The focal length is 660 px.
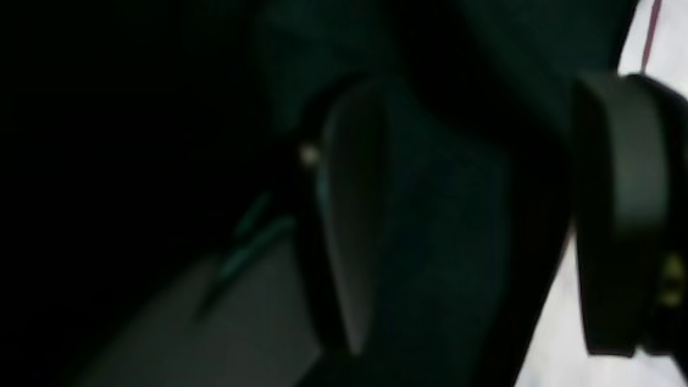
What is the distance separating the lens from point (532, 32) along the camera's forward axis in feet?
0.769

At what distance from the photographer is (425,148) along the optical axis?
245mm

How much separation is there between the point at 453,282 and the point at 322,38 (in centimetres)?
10.3

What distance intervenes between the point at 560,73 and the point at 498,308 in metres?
0.088

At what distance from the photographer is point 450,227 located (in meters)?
0.241

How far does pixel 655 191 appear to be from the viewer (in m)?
0.082

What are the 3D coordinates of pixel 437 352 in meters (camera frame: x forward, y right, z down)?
(0.239, 0.034, 0.056)

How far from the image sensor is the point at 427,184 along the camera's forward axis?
0.245 metres

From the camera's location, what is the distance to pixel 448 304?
240mm

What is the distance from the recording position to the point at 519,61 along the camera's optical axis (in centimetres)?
23.5

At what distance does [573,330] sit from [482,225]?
0.049 metres

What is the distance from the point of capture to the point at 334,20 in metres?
0.252

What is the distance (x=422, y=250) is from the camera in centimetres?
24.4

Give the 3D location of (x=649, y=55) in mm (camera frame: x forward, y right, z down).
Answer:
(224, 111, -50)

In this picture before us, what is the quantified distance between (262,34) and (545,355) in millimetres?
156

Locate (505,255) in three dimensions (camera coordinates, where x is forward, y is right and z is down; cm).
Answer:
(23.4, 5.8, 2.3)
